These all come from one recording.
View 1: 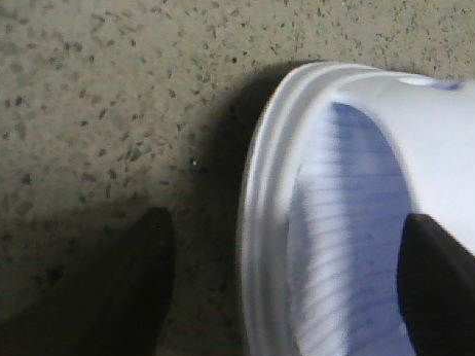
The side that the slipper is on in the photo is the right.
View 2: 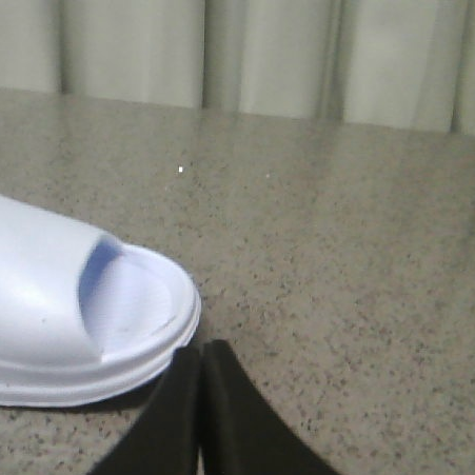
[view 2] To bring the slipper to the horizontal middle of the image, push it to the right.
